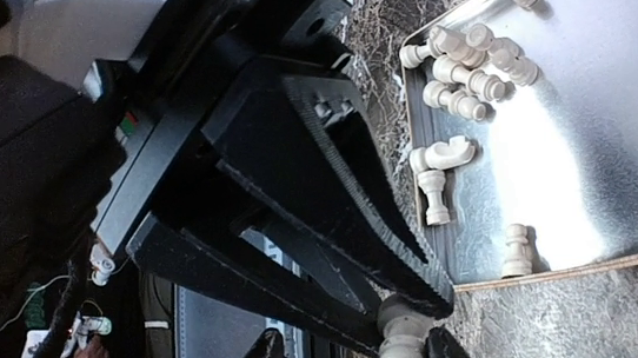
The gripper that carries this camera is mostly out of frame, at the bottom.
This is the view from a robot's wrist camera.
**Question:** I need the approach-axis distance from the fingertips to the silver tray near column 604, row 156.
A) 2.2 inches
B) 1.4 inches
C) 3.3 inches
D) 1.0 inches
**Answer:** C)

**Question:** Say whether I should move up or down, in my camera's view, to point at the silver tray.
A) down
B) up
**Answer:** B)

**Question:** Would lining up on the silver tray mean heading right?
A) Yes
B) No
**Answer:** A)

